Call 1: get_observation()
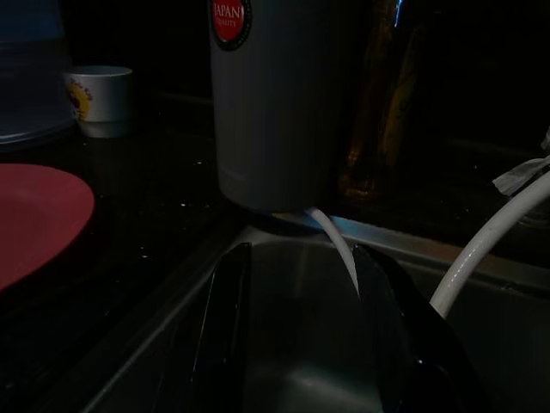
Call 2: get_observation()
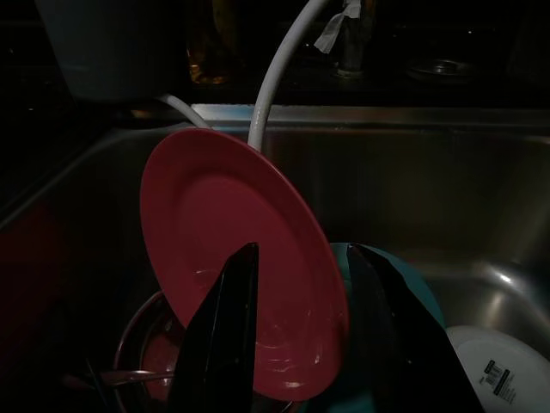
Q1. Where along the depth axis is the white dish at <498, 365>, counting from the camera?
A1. About 31.2 cm.

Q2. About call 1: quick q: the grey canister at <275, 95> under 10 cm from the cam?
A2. No.

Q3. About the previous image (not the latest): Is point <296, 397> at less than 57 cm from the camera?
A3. Yes.

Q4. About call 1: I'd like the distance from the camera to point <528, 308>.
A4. About 28.2 cm.

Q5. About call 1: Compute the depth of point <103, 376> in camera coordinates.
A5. About 20.6 cm.

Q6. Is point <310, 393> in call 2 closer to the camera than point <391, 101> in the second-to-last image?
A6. Yes.

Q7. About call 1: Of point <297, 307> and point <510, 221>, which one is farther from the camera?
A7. Point <297, 307>.

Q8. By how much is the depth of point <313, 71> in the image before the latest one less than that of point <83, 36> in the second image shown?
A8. 4.3 cm.

